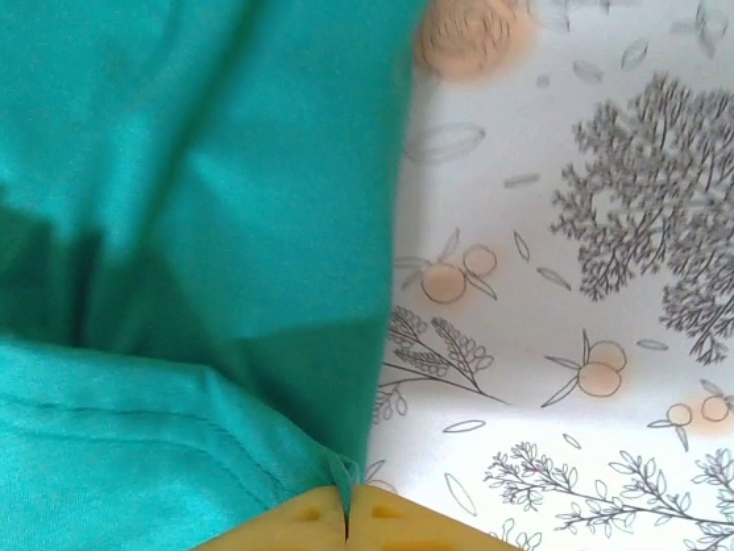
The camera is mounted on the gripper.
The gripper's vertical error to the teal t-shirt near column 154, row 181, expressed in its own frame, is 0.05 m up.
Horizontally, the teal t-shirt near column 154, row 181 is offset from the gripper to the left.
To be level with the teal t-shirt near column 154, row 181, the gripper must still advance 0.06 m.
